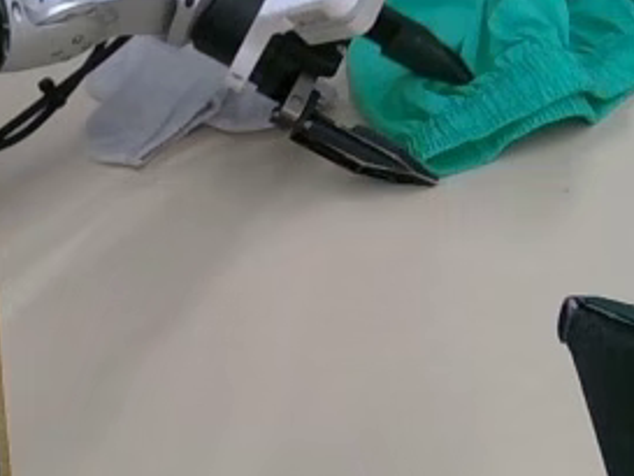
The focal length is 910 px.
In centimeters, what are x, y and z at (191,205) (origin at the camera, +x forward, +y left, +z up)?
(47.5, 6.6, 1.7)

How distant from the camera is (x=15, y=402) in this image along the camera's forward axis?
0.38 meters

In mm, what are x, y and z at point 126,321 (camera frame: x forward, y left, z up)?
(412, 87, -38)

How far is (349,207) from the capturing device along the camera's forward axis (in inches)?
17.52

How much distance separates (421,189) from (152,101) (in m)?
0.20

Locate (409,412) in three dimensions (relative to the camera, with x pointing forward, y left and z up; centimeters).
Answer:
(33.7, -3.3, -6.3)

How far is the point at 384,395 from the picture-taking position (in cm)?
34.6

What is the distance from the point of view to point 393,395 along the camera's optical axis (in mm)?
345

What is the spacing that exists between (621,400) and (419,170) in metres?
0.35

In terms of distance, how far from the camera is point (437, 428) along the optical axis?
327 mm

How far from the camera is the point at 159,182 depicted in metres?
0.50

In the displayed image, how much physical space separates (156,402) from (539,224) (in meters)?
0.18

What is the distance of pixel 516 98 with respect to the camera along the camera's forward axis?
0.44m

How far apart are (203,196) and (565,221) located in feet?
0.60

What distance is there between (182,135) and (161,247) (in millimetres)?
99

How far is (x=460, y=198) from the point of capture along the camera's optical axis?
1.424 ft

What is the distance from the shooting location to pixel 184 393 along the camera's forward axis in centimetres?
36.9

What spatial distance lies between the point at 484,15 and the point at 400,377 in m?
0.21

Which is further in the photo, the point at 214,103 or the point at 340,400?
the point at 214,103
